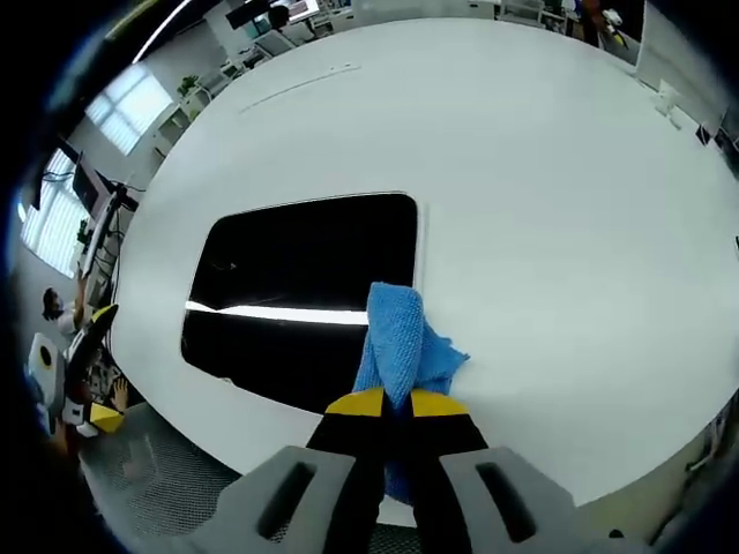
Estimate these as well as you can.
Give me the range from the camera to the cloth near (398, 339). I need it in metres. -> I'd estimate 0.107 m.
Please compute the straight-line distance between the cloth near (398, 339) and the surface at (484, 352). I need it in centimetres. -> It comes to 6.0 cm.
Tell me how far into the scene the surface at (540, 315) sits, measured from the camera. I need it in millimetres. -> It's roughly 129 mm from the lens.
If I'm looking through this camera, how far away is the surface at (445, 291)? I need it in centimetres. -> Close to 14.7 cm.
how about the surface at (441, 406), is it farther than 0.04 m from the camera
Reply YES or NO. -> YES.
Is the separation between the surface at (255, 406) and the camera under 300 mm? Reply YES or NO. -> YES.
